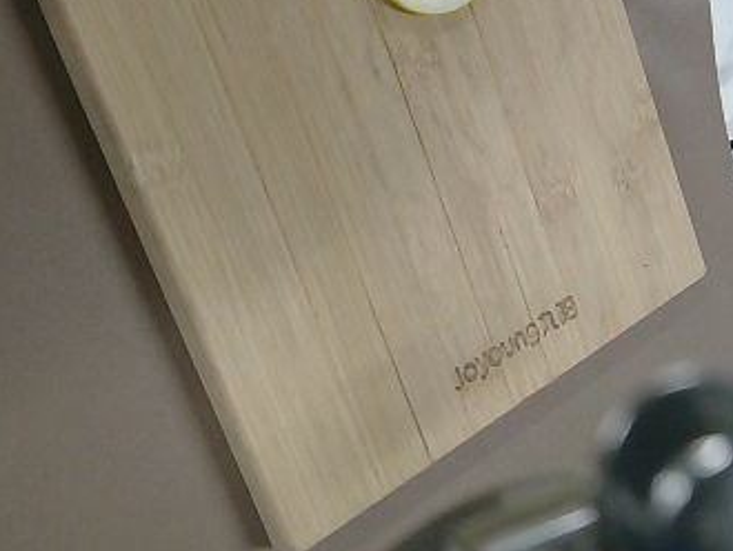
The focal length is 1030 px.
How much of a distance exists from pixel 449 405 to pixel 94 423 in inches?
5.14

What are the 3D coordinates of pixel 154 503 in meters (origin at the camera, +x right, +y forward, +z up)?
(-0.070, 0.354, -0.076)

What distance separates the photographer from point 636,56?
449mm

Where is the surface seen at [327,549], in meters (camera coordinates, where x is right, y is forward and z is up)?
(-0.014, 0.388, -0.101)

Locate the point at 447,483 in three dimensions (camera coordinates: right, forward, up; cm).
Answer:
(3.3, 41.6, -8.4)

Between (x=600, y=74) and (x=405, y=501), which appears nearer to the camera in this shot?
(x=405, y=501)

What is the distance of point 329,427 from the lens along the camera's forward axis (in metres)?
0.37

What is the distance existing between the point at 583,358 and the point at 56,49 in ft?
0.79

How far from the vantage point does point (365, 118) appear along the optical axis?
1.234 feet

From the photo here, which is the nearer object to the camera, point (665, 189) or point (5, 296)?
point (5, 296)

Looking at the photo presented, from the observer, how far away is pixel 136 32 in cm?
33.2

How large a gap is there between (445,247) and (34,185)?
14.9 cm

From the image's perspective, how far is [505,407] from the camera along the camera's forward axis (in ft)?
1.35

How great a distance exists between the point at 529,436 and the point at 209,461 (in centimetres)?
14.5

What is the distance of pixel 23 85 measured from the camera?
1.083ft

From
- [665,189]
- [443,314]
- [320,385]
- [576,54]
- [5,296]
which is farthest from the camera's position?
[665,189]

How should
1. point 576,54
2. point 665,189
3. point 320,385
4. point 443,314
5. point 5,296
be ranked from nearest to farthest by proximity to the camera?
point 5,296, point 320,385, point 443,314, point 576,54, point 665,189

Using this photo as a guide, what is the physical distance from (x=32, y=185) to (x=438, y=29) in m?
0.16

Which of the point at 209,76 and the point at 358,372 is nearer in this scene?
the point at 209,76

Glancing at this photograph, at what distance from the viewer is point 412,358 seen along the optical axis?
1.270 feet

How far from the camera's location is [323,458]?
1.209 ft

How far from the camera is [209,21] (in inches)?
13.56

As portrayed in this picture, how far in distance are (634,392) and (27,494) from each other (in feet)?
0.88
